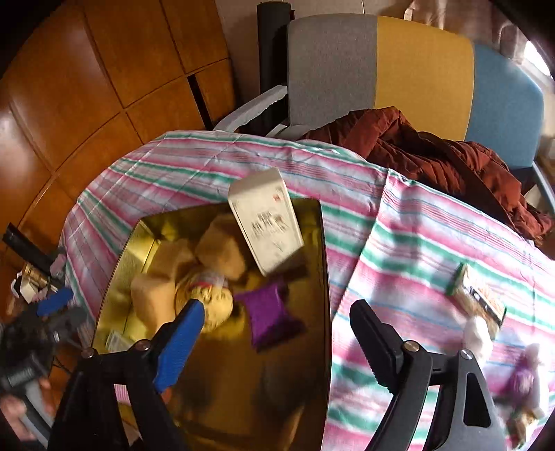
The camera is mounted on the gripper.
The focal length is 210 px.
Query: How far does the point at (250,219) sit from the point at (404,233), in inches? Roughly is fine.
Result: Somewhere around 8 in.
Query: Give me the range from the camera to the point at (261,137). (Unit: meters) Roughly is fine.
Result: That's 0.45 m.
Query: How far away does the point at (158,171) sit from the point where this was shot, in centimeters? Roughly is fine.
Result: The depth is 47 cm.
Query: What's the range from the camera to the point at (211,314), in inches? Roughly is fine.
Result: 8 in from the camera.
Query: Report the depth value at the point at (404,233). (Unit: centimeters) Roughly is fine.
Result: 25 cm.
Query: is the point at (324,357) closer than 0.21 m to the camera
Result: Yes
